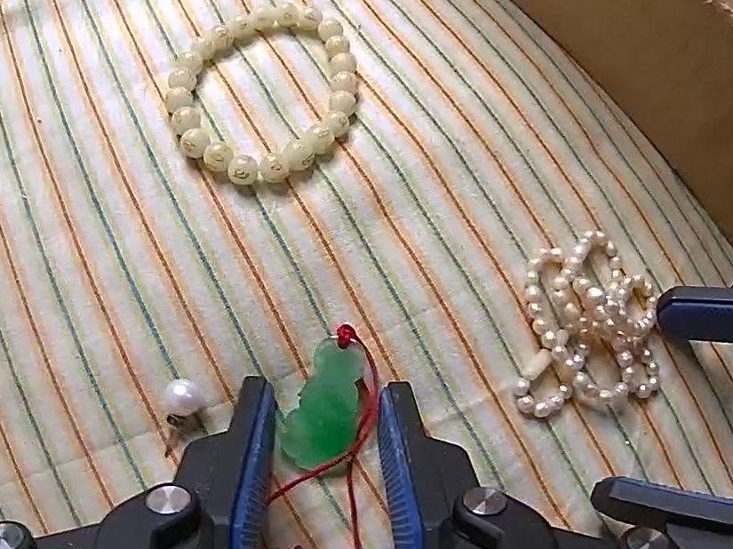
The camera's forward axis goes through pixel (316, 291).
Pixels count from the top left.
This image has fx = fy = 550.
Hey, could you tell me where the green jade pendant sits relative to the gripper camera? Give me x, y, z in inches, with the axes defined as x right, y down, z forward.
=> (0.0, 1.5, 4.7)
